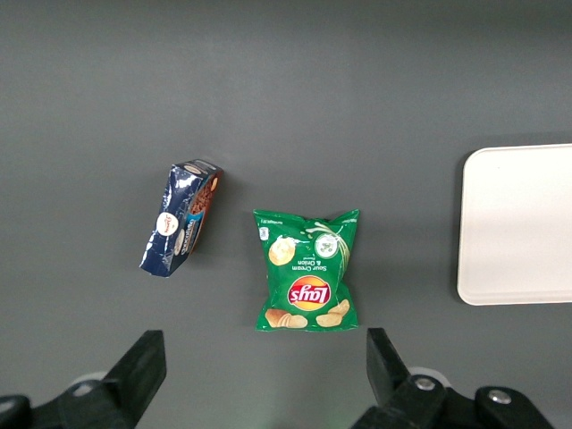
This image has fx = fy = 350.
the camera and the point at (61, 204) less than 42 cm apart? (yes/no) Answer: No
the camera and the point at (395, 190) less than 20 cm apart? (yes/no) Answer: No
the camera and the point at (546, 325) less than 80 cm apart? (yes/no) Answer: Yes
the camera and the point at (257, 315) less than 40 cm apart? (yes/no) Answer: No
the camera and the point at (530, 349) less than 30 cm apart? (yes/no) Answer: No
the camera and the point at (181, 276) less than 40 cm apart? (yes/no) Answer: No
